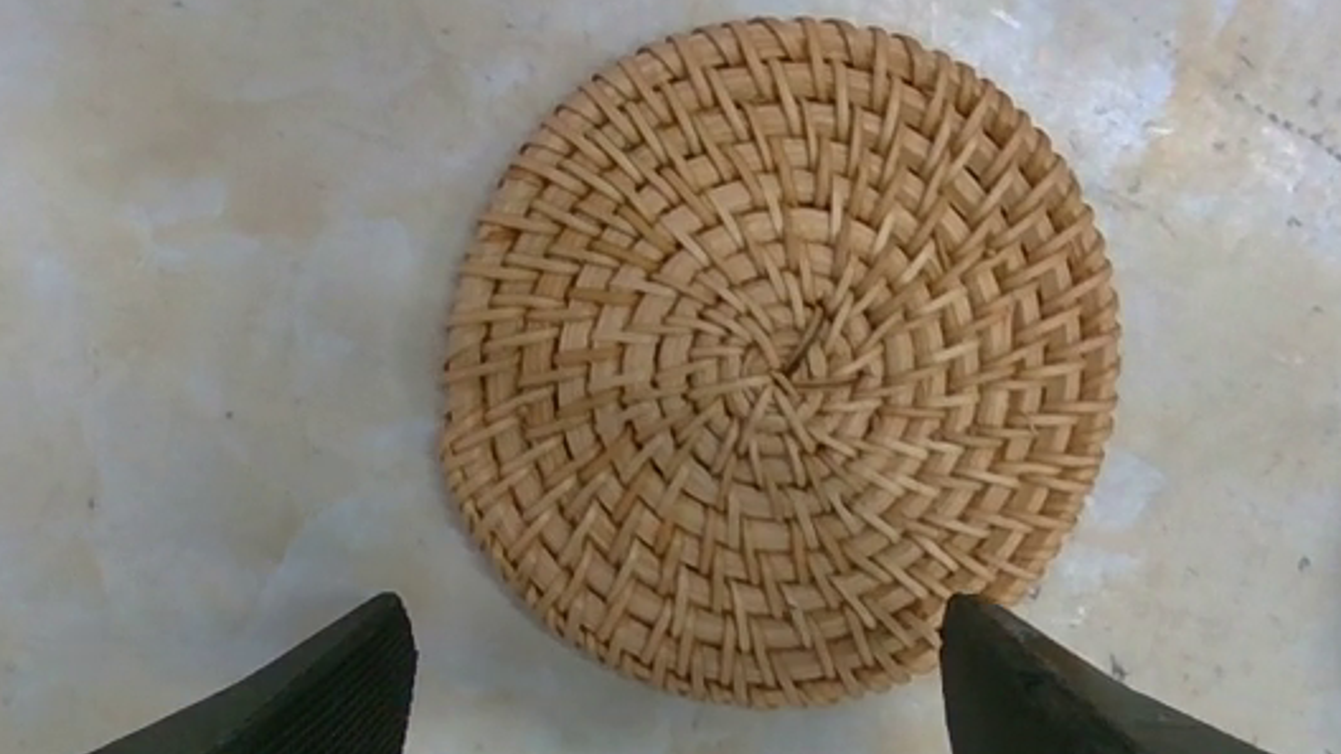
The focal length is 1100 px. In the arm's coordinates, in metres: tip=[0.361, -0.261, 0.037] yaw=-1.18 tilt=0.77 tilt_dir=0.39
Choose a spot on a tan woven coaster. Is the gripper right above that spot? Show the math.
Tan woven coaster: pixel (773, 437)
Where the gripper would land: (675, 604)
Gap right in the image ≈ 0.014 m
Gap up in the image ≈ 0.024 m
Image right, in the arm's axes = (cos(yaw), sin(yaw)) = (cos(-1.18), sin(-1.18)) = (0.381, -0.925)
Image up, in the arm's axes = (-sin(yaw), cos(yaw)) = (0.925, 0.381)
Move = gap right · image right + gap up · image up = 0.014 · (0.381, -0.925) + 0.024 · (0.925, 0.381) = (0.028, -0.004) m
Goal = tip + move = (0.361, -0.261) + (0.028, -0.004) = (0.389, -0.265) m
Distance to move = √(0.028² + (-0.004)²) = 0.028 m
Lined up (within 0.02 m)? 0.028 ≥ 0.02, so no
